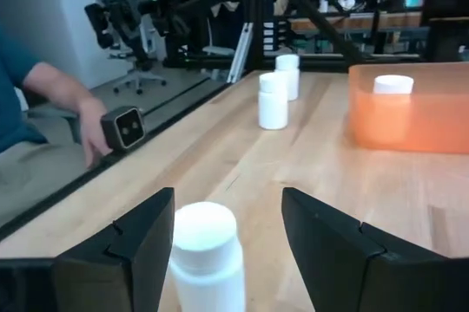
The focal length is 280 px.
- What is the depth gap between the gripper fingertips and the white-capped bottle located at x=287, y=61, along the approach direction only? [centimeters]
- Measured along the approach axis, the fingertips are short of the white-capped bottle located at x=287, y=61 by 37.8 cm.
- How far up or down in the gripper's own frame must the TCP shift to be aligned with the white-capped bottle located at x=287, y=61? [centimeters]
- The up/down move of the end effector in its own frame that lines it up with the white-capped bottle located at x=287, y=61 is 3.5 cm up.
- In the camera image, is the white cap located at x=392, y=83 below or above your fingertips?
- The white cap located at x=392, y=83 appears above the fingertips in the camera image.
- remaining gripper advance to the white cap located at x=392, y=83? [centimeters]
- The approach-axis offset between the TCP and the white cap located at x=392, y=83 is 21.0 cm.
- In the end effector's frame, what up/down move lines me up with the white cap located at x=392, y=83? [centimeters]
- The gripper's vertical error to the white cap located at x=392, y=83, expressed in its own frame, is 2.1 cm up.
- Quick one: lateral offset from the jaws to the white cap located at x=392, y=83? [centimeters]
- I need to move sideways to line up with the white cap located at x=392, y=83, and the move is 18.5 cm right.
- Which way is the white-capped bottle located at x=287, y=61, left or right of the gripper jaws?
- In the photo, the white-capped bottle located at x=287, y=61 is found to the right of the gripper.
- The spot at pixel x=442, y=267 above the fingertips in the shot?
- No.
